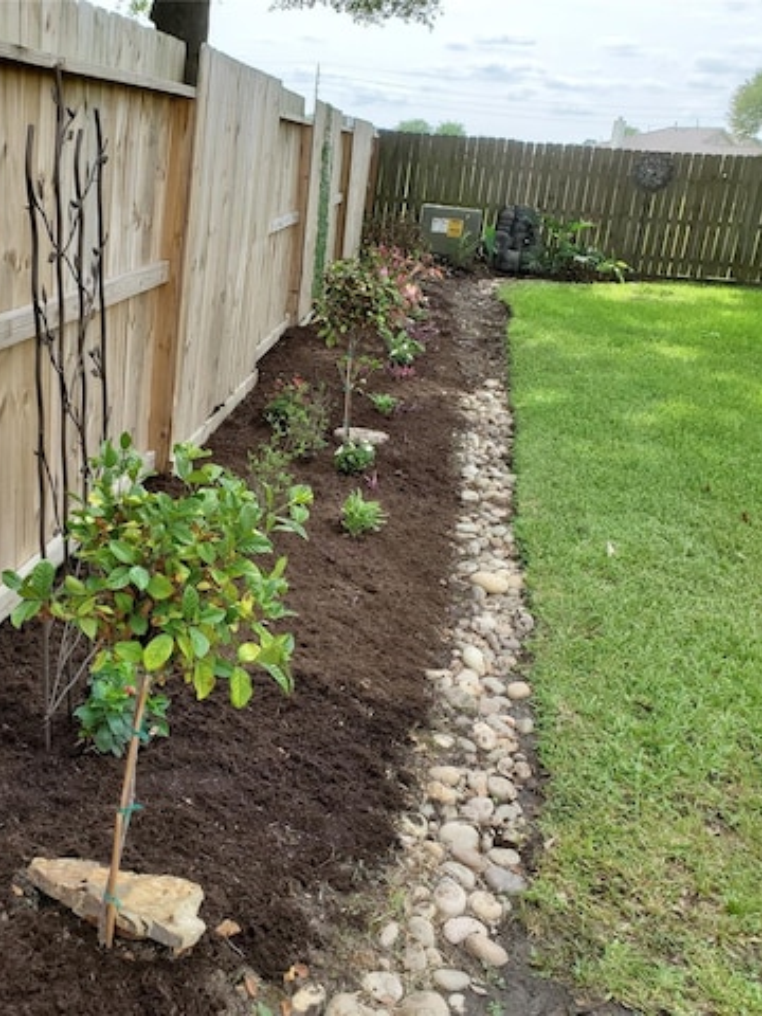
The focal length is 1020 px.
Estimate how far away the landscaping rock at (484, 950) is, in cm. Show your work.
Opposite edges: (468, 936), (504, 965)
Physical size ≈ 10.9 cm
Apparent size = sqrt((504 - 468)^2 + (965 - 936)^2) = 46 px
Depth = focal length * physical size / apparent size = 1020 * 10.9 / 46 = 241.7 cm
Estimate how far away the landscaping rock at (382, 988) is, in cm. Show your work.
Opposite edges: (361, 986), (403, 986)
Physical size ≈ 9.1 cm
Apparent size = 403 - 361 = 42 px
Depth = focal length * physical size / apparent size = 1020 * 9.1 / 42 = 221.0 cm
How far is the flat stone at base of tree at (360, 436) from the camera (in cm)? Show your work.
Opposite edges: (333, 433), (388, 440)
Physical size ≈ 32.4 cm
Apparent size = sqrt((388 - 333)^2 + (440 - 433)^2) = 55 px
Depth = focal length * physical size / apparent size = 1020 * 32.4 / 55 = 600.9 cm
